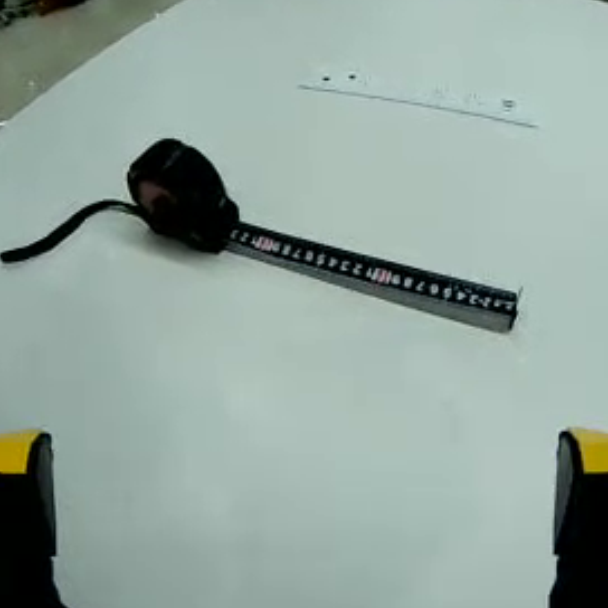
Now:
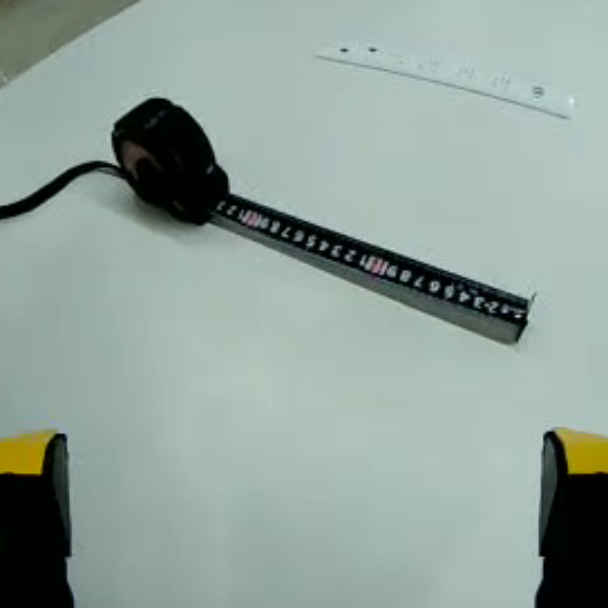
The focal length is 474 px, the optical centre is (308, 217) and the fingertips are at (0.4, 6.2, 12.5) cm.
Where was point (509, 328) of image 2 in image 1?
[502, 319]
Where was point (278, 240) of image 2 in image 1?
[290, 261]
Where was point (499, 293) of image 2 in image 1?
[491, 290]
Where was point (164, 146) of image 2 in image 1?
[181, 184]
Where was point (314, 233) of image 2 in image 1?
[322, 252]
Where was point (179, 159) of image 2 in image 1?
[198, 196]
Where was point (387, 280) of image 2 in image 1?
[392, 288]
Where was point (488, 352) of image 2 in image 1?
[484, 344]
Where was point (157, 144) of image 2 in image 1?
[174, 182]
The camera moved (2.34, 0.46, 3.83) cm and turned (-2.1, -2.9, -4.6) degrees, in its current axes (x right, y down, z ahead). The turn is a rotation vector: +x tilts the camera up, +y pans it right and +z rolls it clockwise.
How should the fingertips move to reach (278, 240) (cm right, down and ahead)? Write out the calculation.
Match in image 1: (290, 261)
Lens distortion: small
Without the rotation = (290, 261) rotated by (2.1, 2.9, 4.6) degrees = (311, 243)
Disparity in x = 311 - 278 = 33 px
Pixels from centre = 311 - 308 = 3 px
Depth = (focal length × move right - pixels from centre × move ahead) / disparity = (474 × 2.34 - 3 × 3.83) / 33 = (1109.16 - 11.49) / 33 = 1097.67 / 33 = 33.3 cm
Right of the camera = (x - centre x) × depth / focal length = (278 - 308) × 33.3 / 474 = -2.1 cm
Down from the camera = (y - centre y) × depth / focal length = (240 - 217) × 33.3 / 474 = 1.6 cm
From the fingertips = (right, down, depth) - fingertips = (-2.1, 1.6, 33.3) - (0.4, 6.2, 12.5) = (-2.5, -4.6, 20.8) cm
Is that point where the fingertips would close? no
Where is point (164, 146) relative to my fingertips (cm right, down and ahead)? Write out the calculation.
Match in image 1: (181, 184)
Lens distortion: small
Without the rotation = (181, 184) rotated by (2.1, 2.9, 4.6) degrees = (210, 158)
Disparity in x = 210 - 164 = 46 px
Pixels from centre = 210 - 308 = -98 px
Depth = (focal length × move right - pixels from centre × move ahead) / disparity = (474 × 2.34 - (-98) × 3.83) / 46 = (1109.16 - (-375.34)) / 46 = 1484.5 / 46 = 32.3 cm
Right of the camera ≈ -10.2 cm
Down from the camera ≈ -5.0 cm
From the fingertips = (right, down, depth) - fingertips = (-10.2, -5.0, 32.3) - (0.4, 6.2, 12.5) = (-10.6, -11.2, 19.8) cm
Is that point where the fingertips would close? no
